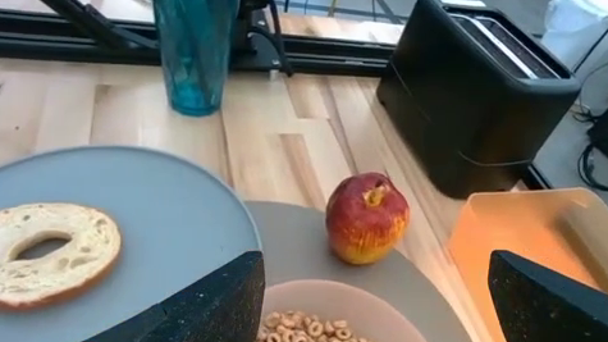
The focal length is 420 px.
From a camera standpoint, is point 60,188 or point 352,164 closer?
point 60,188

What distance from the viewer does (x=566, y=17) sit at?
228.2 cm

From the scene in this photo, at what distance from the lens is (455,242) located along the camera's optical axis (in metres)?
0.42

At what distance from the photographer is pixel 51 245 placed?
0.35 m

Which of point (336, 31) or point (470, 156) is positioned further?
point (336, 31)

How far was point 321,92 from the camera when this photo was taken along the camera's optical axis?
598 millimetres

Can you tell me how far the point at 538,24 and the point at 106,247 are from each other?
395.1cm

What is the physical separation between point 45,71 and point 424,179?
0.47m

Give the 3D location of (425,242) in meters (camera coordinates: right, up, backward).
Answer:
(0.132, -0.078, -0.436)

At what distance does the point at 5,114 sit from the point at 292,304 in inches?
14.32

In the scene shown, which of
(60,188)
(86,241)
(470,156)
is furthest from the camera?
(470,156)

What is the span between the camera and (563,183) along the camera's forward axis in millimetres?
1951

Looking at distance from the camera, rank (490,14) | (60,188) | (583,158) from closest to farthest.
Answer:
(60,188)
(490,14)
(583,158)

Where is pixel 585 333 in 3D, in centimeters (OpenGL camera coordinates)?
(4.9, -2.8, -6.5)

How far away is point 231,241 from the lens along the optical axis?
384 mm

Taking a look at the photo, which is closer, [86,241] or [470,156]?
[86,241]

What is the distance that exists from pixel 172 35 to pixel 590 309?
1.435ft

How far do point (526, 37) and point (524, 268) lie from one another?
48.8 cm

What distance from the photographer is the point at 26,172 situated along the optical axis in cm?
39.1

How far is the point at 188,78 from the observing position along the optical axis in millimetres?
467

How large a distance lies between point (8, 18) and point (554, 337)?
64.2 centimetres

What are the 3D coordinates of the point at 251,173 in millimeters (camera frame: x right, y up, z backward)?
(-56, -4, -460)

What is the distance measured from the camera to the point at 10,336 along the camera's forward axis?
298 mm
